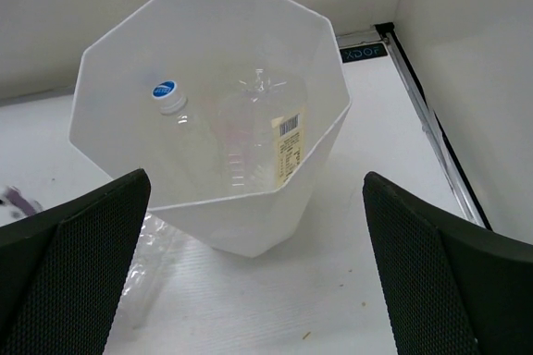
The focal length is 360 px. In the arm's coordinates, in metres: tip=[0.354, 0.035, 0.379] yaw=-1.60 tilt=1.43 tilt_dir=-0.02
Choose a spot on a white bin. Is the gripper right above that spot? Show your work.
White bin: pixel (187, 35)
Spot straight below the gripper: (286, 299)
Offset right in the picture ≈ -0.087 m
Offset up in the picture ≈ 0.210 m
Picture right, in the arm's axes = (cos(yaw), sin(yaw)) = (cos(-1.60), sin(-1.60)) = (-0.029, -1.000)
Picture up, in the arm's axes = (-sin(yaw), cos(yaw)) = (1.000, -0.029)
Move = offset right · picture right + offset up · picture up = -0.087 · (-0.029, -1.000) + 0.210 · (1.000, -0.029) = (0.213, 0.081) m
Target = tip + move = (0.354, 0.035) + (0.213, 0.081) = (0.567, 0.116) m
Length of the move = √(0.213² + 0.081²) = 0.228 m
Lined up (within 0.02 m)? 0.228 ≥ 0.02, so no
